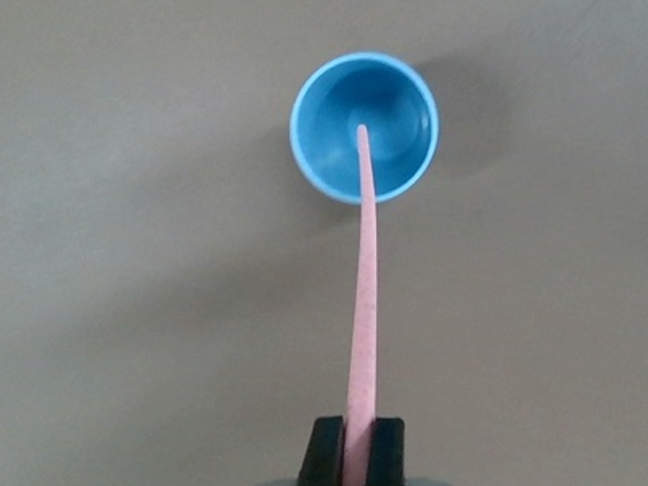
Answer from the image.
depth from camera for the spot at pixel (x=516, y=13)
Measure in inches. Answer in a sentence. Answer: The spot at pixel (x=516, y=13) has a depth from the camera of 15.5 inches.
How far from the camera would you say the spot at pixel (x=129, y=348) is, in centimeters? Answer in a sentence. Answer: The distance between the lens and the spot at pixel (x=129, y=348) is 49.3 centimeters.
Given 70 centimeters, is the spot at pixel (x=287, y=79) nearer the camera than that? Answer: Yes
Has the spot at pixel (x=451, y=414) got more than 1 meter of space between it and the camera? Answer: No
